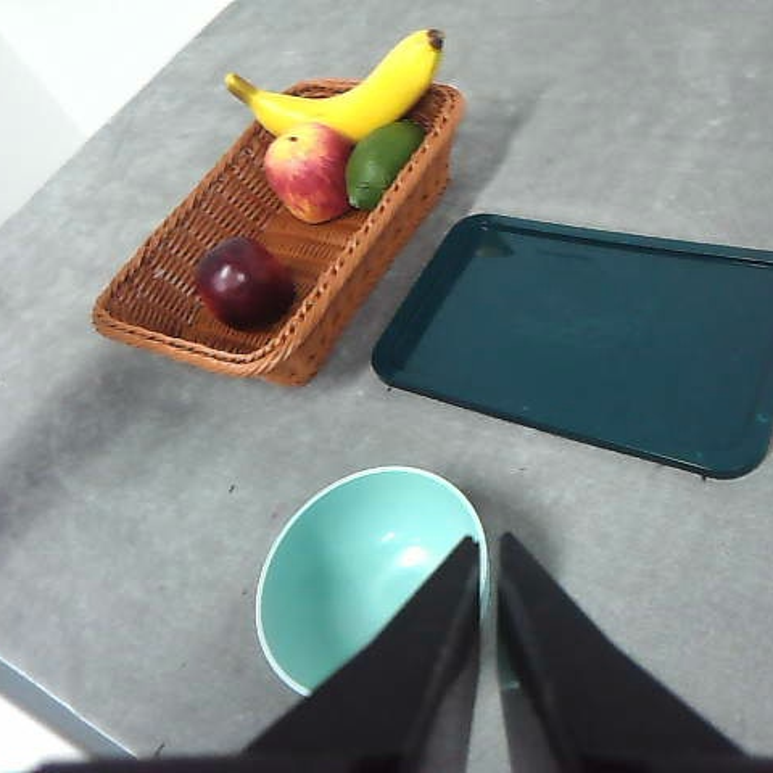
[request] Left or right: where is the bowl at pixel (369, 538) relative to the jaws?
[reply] left
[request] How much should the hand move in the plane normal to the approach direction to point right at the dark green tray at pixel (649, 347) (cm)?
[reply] right: 10.2 cm; down: 6.9 cm
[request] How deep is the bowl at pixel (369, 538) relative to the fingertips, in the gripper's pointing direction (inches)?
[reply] 10.1 in
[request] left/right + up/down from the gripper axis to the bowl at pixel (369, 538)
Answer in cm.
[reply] left: 6.7 cm; down: 16.4 cm
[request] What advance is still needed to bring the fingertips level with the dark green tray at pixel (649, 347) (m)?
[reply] 0.325 m
